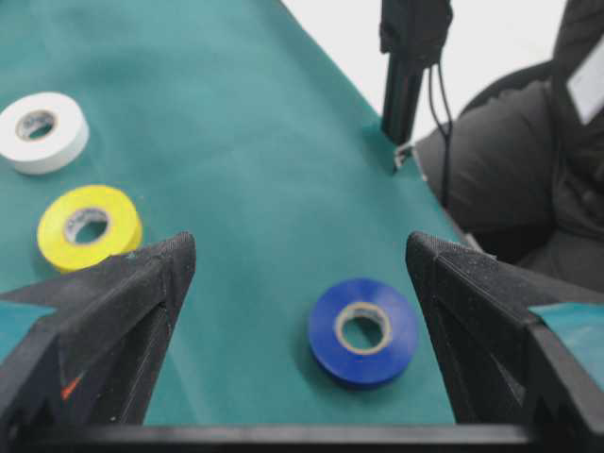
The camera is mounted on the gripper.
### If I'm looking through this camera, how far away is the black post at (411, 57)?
~39.6 centimeters

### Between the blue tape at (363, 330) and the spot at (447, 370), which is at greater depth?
The blue tape at (363, 330)

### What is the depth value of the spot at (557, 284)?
~11.4 centimeters

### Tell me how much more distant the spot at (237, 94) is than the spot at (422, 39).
~16.6 centimeters

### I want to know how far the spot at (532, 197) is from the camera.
~80.2 centimeters

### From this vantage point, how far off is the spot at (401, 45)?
~39.4 centimeters

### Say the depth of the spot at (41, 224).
~46.4 centimeters

